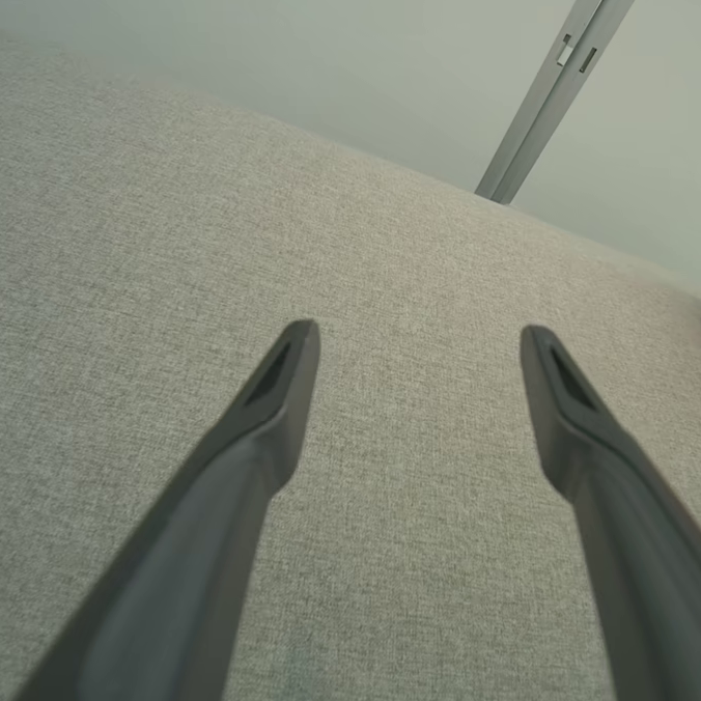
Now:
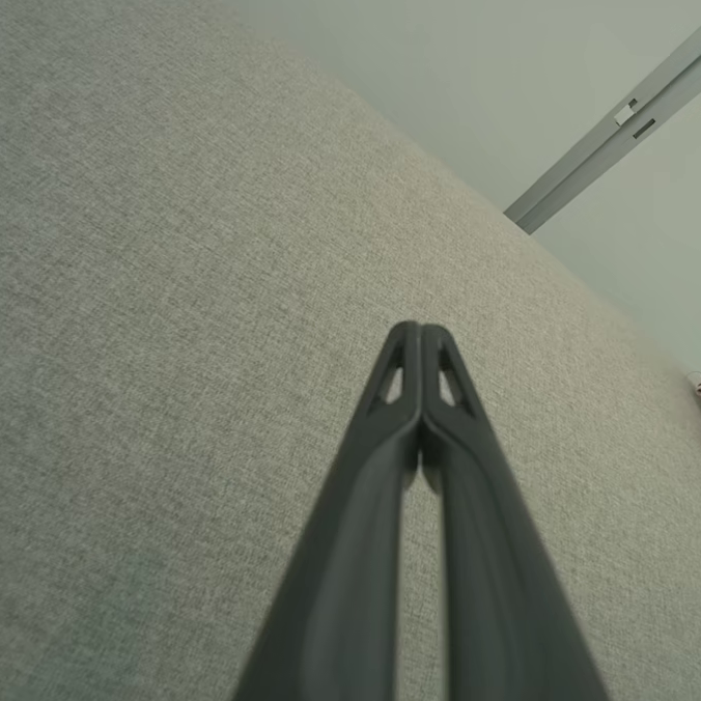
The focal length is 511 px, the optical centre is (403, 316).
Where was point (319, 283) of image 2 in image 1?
[252, 313]
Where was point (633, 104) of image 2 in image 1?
[568, 39]
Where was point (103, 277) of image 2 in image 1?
[20, 370]
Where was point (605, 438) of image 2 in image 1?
[604, 381]
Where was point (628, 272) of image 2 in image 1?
[621, 205]
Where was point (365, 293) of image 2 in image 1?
[304, 310]
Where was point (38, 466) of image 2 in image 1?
out of view
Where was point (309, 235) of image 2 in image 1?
[234, 270]
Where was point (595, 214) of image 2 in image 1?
[568, 159]
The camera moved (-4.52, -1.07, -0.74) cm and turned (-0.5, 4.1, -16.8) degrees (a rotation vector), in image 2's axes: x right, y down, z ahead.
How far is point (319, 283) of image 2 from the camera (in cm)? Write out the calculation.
Match in image 1: (252, 313)
Lens distortion: small
With the camera's turn undone = (252, 313) rotated by (0.5, -4.1, 16.8) degrees = (220, 258)
Disparity in x = 220 - 319 = -99 px
Pixels from centre = 220 - 403 = -183 px
Depth = (focal length × move right - pixels from centre × move ahead) / disparity = (511 × (-4.52) - (-183) × (-0.74)) / (-99) = (-2309.72 - 135.42) / (-99) = -2445.14 / (-99) = 24.7 cm
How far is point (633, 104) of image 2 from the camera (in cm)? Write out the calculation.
Match in image 1: (568, 39)
Lens distortion: small
With the camera's turn undone = (568, 39) rotated by (0.5, -4.1, 16.8) degrees = (601, 94)
Disparity in x = 601 - 633 = -32 px
Pixels from centre = 601 - 403 = 198 px
Depth = (focal length × move right - pixels from centre × move ahead) / disparity = (511 × (-4.52) - 198 × (-0.74)) / (-32) = (-2309.72 - (-146.52)) / (-32) = -2163.2 / (-32) = 67.6 cm
